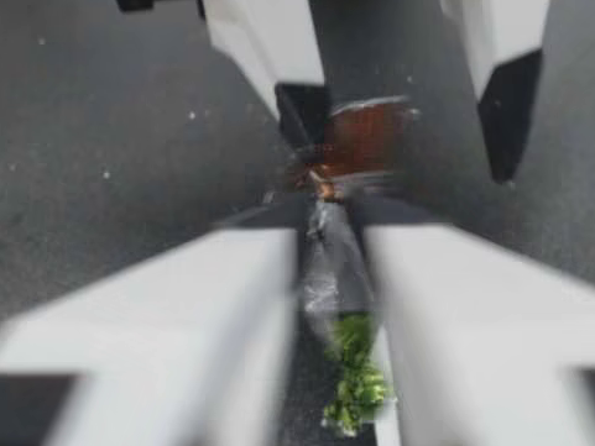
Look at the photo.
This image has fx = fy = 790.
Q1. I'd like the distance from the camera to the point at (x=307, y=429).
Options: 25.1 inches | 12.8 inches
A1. 12.8 inches

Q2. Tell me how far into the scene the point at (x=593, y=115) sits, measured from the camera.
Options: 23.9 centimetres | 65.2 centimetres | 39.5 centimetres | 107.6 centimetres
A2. 39.5 centimetres

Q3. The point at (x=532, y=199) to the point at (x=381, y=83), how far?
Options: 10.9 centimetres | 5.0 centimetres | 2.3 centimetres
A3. 10.9 centimetres

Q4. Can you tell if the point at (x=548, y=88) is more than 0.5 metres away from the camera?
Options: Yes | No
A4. No

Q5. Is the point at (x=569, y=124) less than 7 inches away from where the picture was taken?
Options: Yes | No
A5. No

